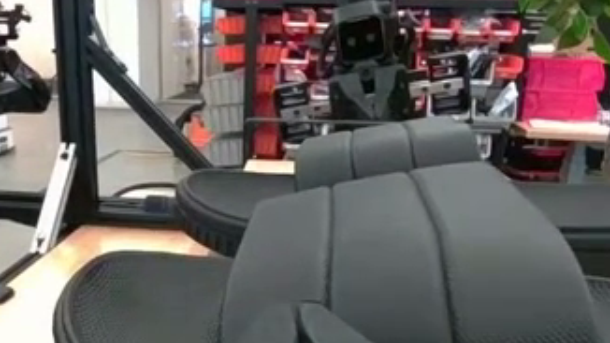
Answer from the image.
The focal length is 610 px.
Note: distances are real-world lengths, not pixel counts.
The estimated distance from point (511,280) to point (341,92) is 0.5 metres.
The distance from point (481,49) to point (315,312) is 2.2 metres.
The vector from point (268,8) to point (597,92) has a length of 1.2 metres.
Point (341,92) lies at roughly 0.6 metres from the camera.
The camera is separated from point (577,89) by 2.3 metres.
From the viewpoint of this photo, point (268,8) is 2.4 metres away.
